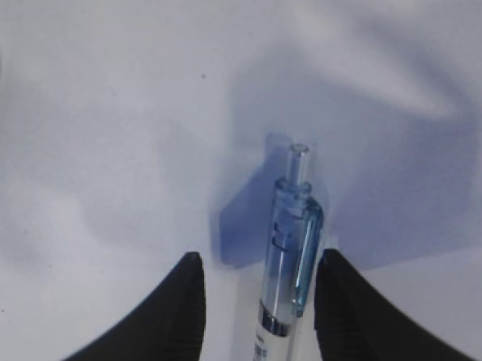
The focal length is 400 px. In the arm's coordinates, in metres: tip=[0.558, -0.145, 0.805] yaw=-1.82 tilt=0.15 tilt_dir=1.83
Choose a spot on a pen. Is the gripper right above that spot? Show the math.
Pen: at (287, 268)
Where the gripper would land: (259, 244)
Error right in the image ≈ 0.009 m
Error up in the image ≈ -0.002 m
Image right, in the arm's axes = (cos(yaw), sin(yaw)) = (cos(-1.82), sin(-1.82)) = (-0.247, -0.969)
Image up, in the arm's axes = (-sin(yaw), cos(yaw)) = (0.969, -0.247)
Move = error right * image right + error up * image up = 0.009 * (-0.247, -0.969) + (-0.002) * (0.969, -0.247) = (-0.004, -0.008) m
Target = tip + move = (0.558, -0.145) + (-0.004, -0.008) = (0.554, -0.153) m
Distance to move = sqrt((-0.004)^2 + (-0.008)^2) = 0.009 m
Lined up (within 0.02 m)? 0.009 < 0.02, so yes
